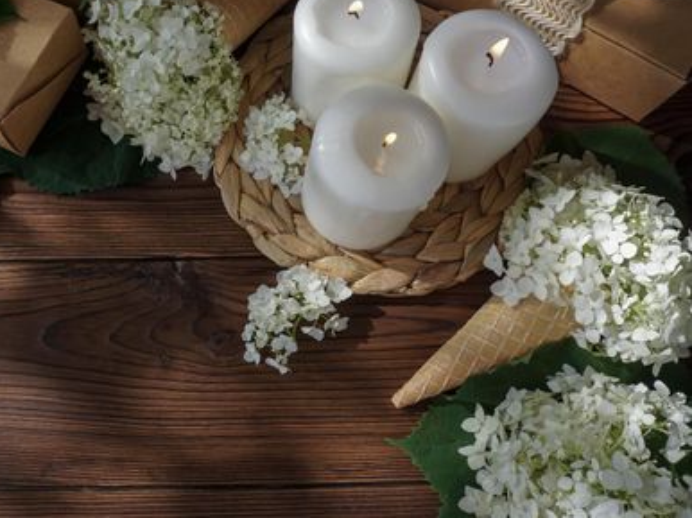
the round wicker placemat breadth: 17 cm.
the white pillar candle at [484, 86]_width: 8 cm.
